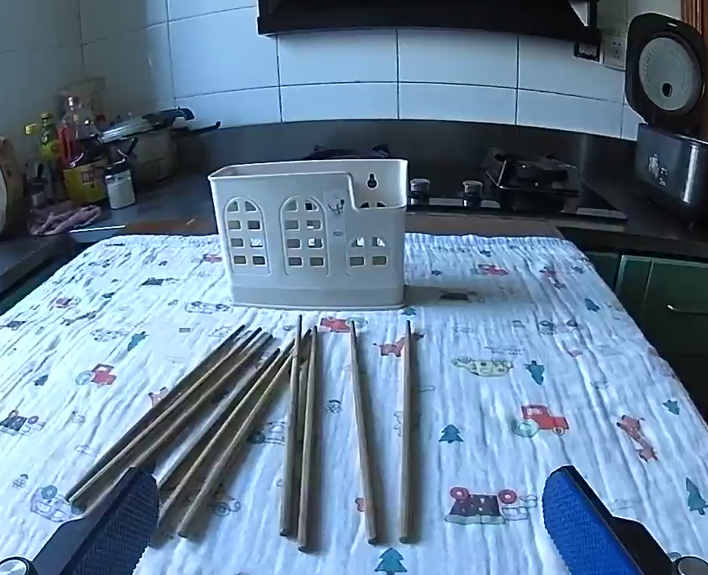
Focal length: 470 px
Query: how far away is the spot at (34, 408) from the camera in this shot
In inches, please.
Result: 13.7 inches
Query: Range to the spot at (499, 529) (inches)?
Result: 9.4 inches
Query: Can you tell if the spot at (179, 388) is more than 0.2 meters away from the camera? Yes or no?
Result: yes
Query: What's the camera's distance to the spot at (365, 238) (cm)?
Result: 46.1 centimeters
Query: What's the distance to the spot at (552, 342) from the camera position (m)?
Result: 0.424 meters
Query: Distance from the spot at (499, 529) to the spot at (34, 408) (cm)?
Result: 39.2 centimeters
